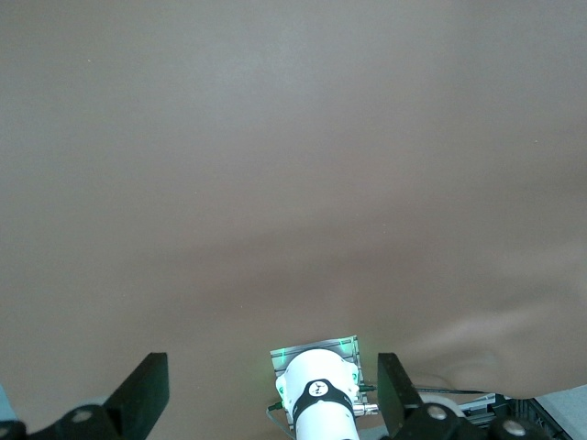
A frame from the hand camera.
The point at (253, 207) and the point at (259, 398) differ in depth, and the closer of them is the point at (253, 207).
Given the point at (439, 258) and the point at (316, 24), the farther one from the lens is the point at (439, 258).
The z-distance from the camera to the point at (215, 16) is 60.3 cm.
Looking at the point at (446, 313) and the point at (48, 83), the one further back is the point at (446, 313).
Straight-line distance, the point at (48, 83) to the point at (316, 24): 48.1 cm.
